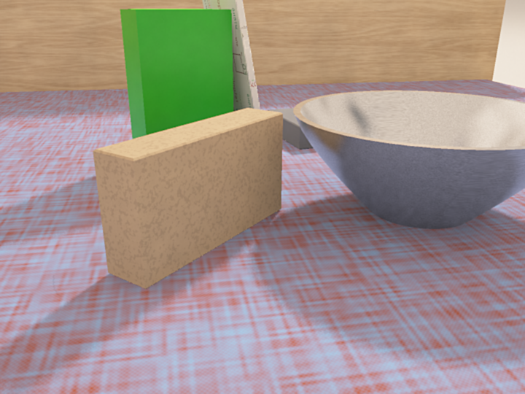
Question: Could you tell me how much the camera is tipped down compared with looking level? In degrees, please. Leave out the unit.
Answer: 21

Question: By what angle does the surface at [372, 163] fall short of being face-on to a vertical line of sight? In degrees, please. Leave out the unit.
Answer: 56

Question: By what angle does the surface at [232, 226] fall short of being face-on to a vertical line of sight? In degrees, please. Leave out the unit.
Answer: 90

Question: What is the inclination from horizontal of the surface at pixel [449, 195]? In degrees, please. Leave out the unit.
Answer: 50

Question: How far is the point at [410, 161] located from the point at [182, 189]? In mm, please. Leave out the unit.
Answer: 102

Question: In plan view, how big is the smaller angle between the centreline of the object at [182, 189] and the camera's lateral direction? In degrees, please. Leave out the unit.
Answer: 56

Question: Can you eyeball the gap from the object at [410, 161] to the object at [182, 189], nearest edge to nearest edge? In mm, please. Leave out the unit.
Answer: 6

